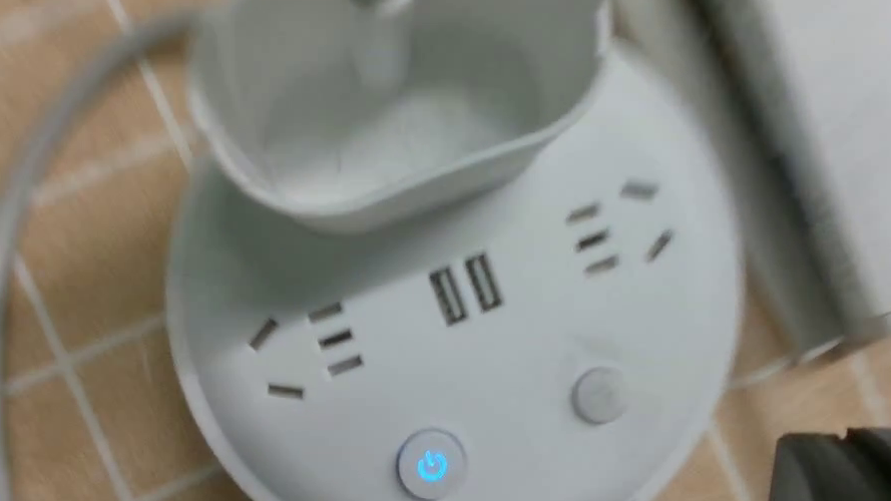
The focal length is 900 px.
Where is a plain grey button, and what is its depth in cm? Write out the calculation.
Pixel: (600, 394)
Edge pixels: (594, 369), (600, 424)
Apparent span = √((600 - 594)² + (424 - 369)²) = 55 px
Real span ≈ 1.3 cm
Distance = focal length · real span / apparent span = 900 · 1.3 / 55 = 21.3 cm
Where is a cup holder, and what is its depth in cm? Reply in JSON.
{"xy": [394, 100], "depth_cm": 20.4}
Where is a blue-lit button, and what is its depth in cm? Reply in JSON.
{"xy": [432, 465], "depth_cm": 21.0}
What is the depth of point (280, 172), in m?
0.20
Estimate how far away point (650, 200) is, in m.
0.23
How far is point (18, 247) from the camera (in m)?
0.23
